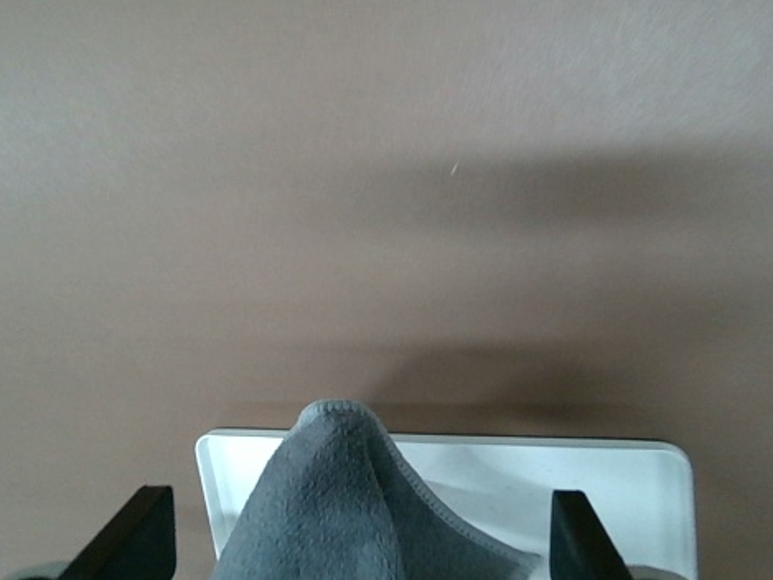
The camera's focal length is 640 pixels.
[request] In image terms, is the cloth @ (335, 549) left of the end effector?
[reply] Yes
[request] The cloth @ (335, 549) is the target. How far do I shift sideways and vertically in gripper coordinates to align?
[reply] Left: 1.2 cm, down: 3.1 cm
